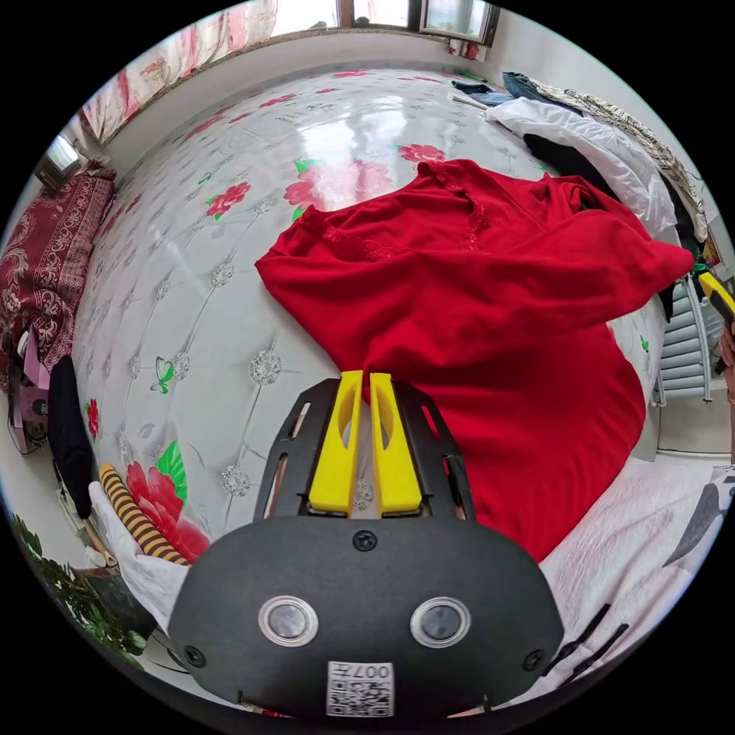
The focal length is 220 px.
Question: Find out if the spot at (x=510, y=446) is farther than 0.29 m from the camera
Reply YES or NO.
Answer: NO

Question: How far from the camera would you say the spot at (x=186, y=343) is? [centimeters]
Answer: Depth: 17.2 cm.

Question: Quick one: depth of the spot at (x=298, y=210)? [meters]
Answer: 0.190 m from the camera.

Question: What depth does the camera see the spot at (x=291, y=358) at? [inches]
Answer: Somewhere near 6.6 in.

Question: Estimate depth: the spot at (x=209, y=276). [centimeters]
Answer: Around 18.2 cm.

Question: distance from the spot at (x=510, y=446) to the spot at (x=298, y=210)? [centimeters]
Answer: I'd say 31.3 cm.

